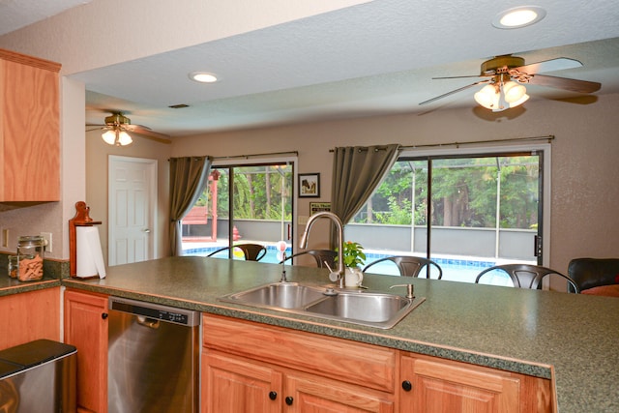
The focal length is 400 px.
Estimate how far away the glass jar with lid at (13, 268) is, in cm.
235.4
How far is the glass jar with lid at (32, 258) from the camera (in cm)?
234.8
